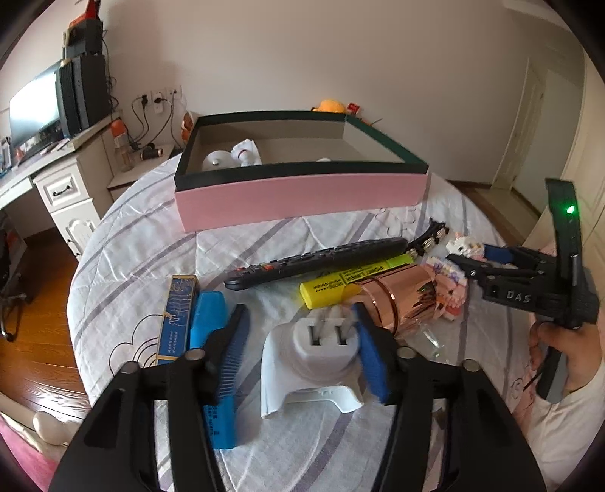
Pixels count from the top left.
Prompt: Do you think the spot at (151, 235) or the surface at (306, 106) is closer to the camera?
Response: spot at (151, 235)

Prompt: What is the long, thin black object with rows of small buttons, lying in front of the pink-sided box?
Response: A remote control

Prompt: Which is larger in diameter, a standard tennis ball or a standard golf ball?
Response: A standard tennis ball is larger in diameter than a standard golf ball.

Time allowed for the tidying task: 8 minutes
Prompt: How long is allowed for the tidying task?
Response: 8 minutes

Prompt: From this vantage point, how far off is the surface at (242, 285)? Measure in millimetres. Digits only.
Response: 143

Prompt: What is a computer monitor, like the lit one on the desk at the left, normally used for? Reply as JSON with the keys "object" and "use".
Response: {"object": "computer monitor", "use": "displaying images and text from a computer"}

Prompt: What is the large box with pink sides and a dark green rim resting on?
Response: The box is resting on a white quilted cover with grey stripes.

